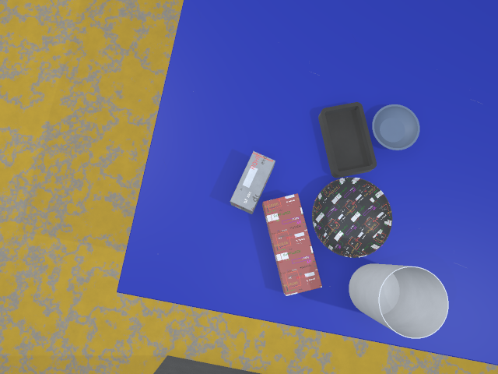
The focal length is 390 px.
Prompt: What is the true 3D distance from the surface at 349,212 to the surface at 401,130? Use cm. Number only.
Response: 20.7

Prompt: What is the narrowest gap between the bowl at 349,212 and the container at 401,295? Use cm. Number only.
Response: 2.0

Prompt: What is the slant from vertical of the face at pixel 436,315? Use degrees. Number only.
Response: 0

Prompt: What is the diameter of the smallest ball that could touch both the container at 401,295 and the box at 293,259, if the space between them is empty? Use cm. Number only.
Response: 6.2

